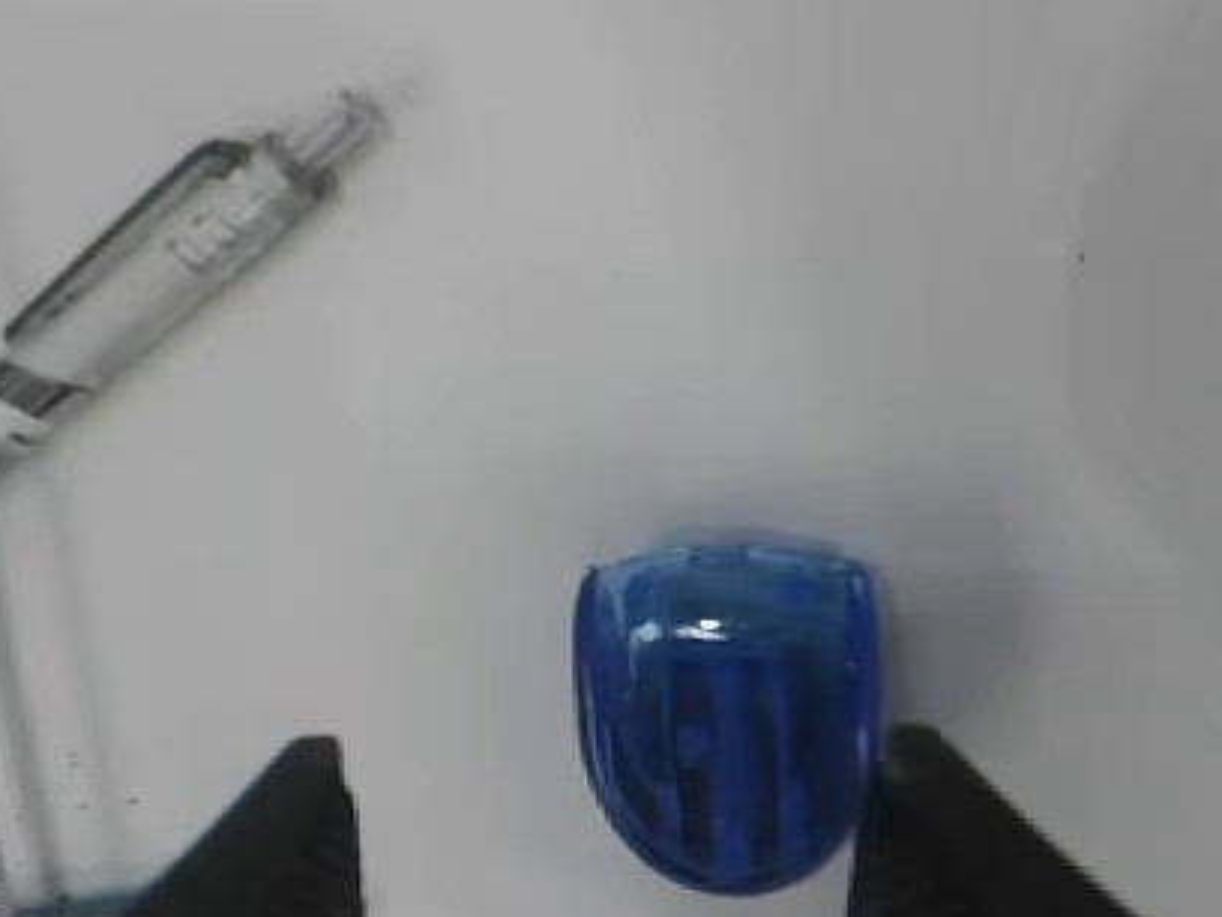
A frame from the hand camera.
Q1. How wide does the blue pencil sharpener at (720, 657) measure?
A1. I'd put it at 3.6 cm.

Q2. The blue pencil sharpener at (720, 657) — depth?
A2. Maybe 17.4 cm.

